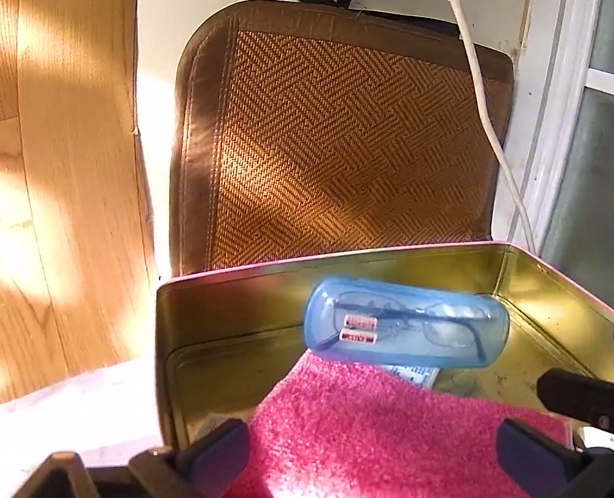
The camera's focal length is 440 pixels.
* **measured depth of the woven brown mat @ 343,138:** 37 cm
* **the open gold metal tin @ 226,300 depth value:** 31 cm
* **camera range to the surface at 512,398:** 29 cm
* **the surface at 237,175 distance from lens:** 35 cm
